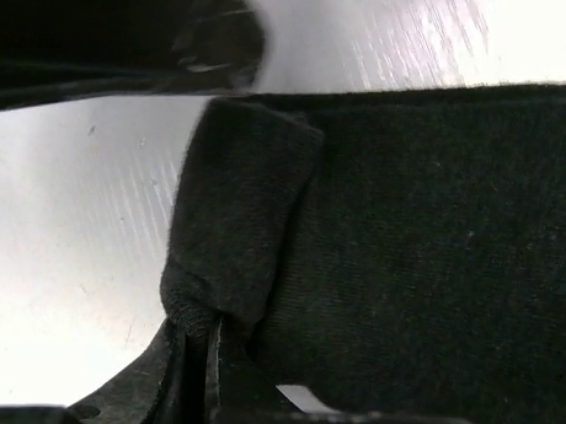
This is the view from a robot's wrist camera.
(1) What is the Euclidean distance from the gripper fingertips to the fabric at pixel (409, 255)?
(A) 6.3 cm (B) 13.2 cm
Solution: A
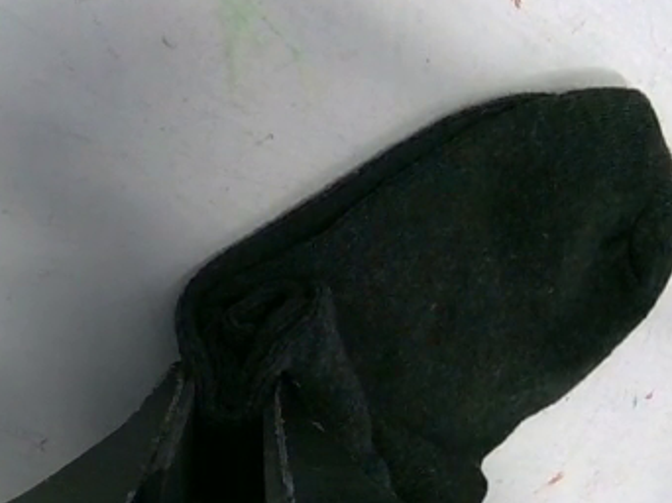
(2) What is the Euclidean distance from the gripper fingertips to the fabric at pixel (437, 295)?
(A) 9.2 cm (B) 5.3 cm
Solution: B
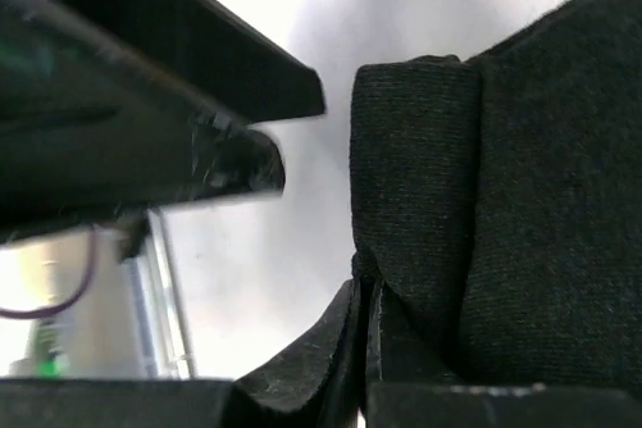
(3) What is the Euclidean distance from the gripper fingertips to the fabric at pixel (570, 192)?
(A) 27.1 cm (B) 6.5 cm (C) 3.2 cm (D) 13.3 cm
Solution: B
